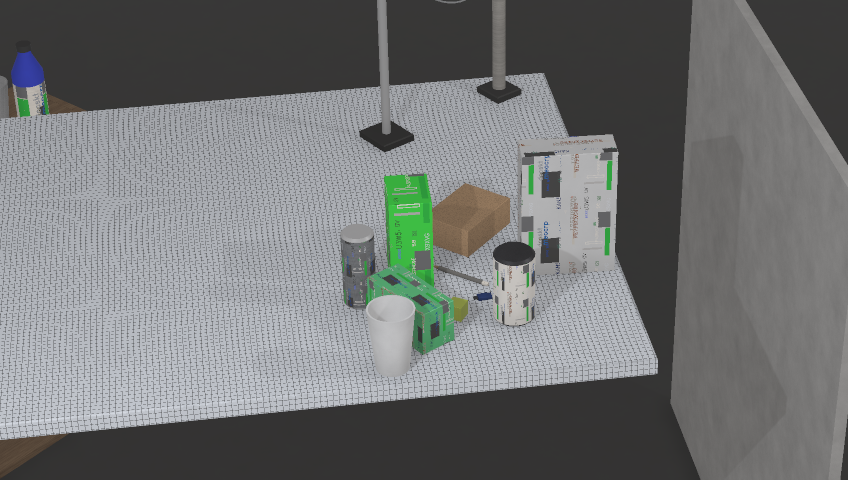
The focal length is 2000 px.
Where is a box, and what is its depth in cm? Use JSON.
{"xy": [469, 219], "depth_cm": 332.0}
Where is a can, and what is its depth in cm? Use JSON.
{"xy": [357, 263], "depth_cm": 314.4}
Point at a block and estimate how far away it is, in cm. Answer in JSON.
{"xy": [460, 308], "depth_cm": 314.7}
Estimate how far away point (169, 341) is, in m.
3.135
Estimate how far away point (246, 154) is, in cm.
362.0
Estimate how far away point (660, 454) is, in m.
4.205
